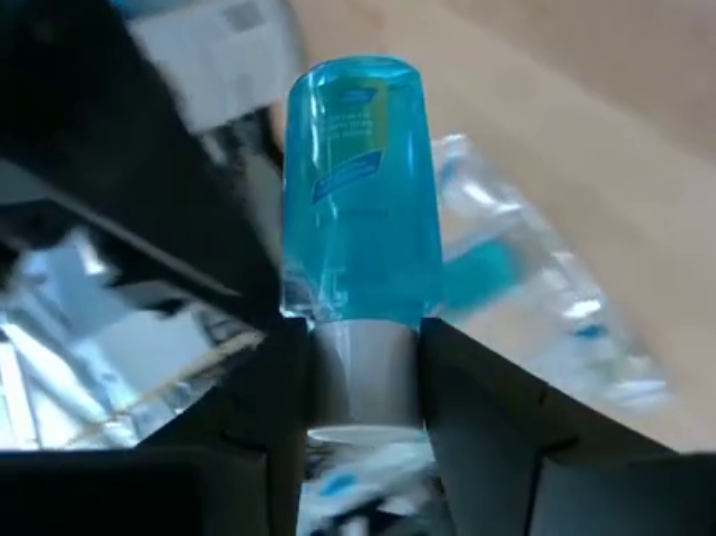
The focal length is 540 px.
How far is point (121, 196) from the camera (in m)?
0.12
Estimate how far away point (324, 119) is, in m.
0.11
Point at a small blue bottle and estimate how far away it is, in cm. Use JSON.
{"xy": [362, 240], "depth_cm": 10.1}
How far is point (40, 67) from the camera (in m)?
0.12
